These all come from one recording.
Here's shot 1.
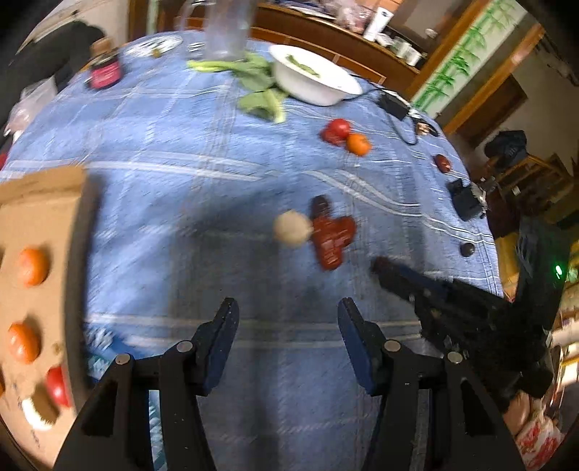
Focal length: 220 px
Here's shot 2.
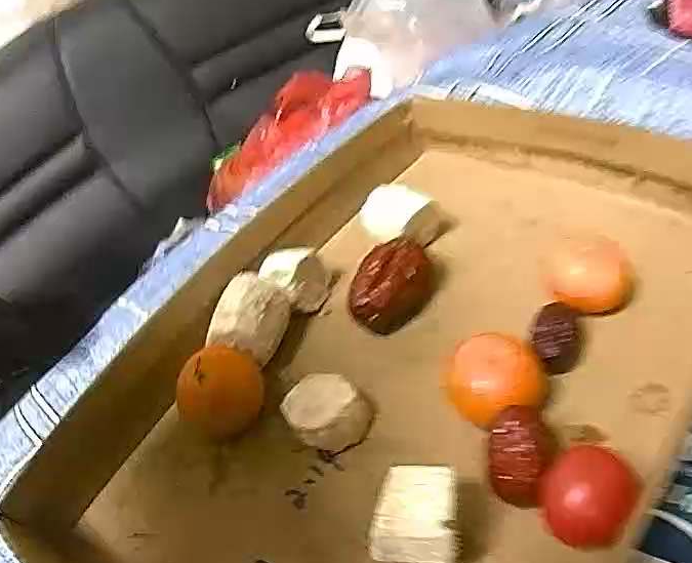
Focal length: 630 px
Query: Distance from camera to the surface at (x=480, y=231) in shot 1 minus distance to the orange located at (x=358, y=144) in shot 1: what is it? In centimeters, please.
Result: 5.6cm farther.
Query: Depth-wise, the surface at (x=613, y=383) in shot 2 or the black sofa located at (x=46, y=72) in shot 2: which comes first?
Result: It's the surface at (x=613, y=383) in shot 2.
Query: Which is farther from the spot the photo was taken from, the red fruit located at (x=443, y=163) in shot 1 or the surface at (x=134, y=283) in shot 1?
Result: I'd go with the red fruit located at (x=443, y=163) in shot 1.
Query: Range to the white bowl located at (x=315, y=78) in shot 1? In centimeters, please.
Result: Looks like 21.9cm.
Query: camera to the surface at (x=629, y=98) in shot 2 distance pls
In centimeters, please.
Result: 33.8cm from the camera.
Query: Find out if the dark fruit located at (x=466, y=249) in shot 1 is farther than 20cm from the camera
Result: Yes.
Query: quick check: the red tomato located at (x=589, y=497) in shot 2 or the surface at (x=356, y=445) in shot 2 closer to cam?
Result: The red tomato located at (x=589, y=497) in shot 2 is nearer the lens.
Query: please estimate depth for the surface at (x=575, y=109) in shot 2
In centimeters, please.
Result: I'd estimate 35.1cm.
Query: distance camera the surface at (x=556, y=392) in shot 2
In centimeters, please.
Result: Depth: 21.7cm.
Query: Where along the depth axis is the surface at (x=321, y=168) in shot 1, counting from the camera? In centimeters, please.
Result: Maybe 23.1cm.
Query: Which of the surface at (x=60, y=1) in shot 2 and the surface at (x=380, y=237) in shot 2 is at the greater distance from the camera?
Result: The farther one is the surface at (x=60, y=1) in shot 2.
